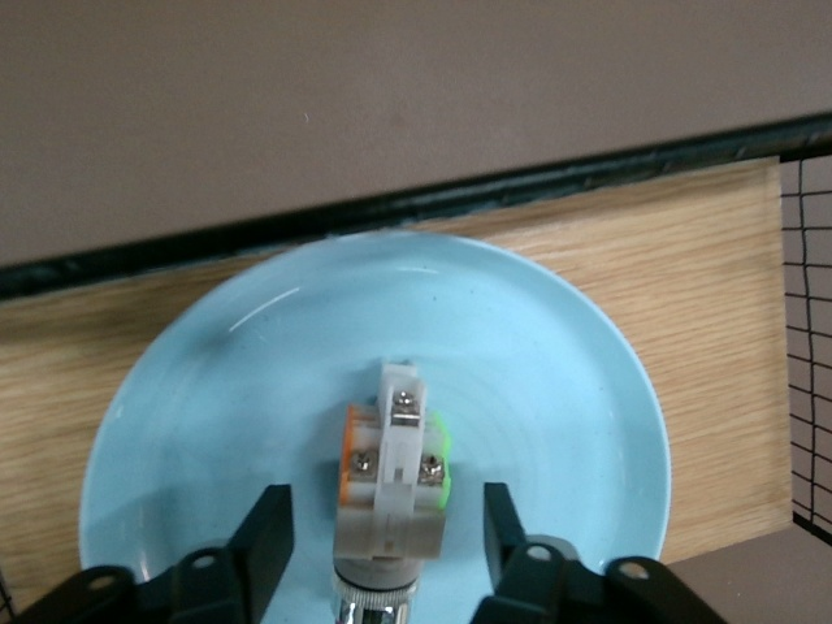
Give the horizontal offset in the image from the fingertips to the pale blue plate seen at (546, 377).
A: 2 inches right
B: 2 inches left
A
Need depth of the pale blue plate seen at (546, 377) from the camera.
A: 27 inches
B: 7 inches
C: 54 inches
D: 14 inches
B
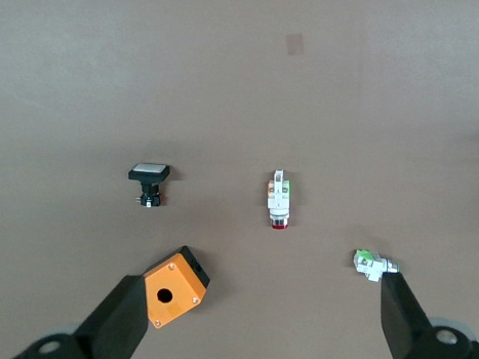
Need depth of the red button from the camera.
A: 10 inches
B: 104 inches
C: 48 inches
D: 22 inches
D
